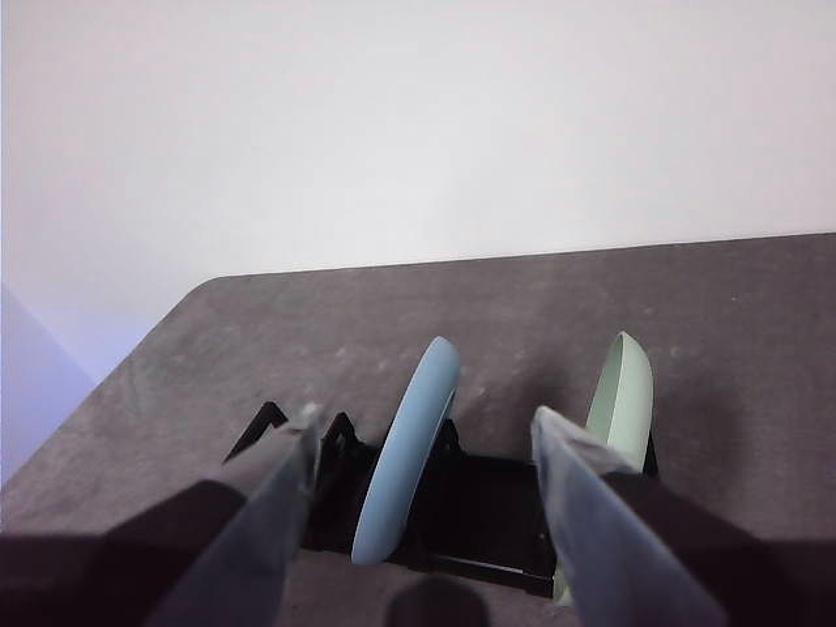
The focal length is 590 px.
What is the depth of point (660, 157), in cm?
69.5
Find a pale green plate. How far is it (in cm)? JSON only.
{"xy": [621, 393], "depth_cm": 35.7}
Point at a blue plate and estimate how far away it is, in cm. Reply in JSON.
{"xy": [406, 444], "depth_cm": 40.9}
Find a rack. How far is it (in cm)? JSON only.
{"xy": [482, 510], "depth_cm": 54.0}
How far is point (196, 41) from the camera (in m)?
0.80
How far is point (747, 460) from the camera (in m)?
0.50
